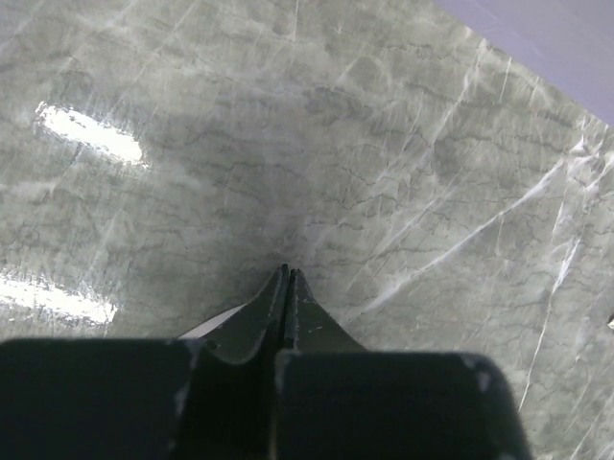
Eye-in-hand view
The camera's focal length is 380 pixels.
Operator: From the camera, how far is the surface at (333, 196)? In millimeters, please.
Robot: 153 millimeters from the camera.
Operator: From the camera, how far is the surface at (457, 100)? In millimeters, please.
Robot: 161 millimeters from the camera.
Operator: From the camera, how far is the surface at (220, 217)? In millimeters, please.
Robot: 142 millimeters from the camera.
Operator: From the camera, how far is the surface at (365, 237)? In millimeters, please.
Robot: 161 millimeters from the camera.
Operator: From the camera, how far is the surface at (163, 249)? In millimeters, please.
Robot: 138 millimeters from the camera.
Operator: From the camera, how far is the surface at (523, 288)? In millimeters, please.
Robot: 195 millimeters from the camera.
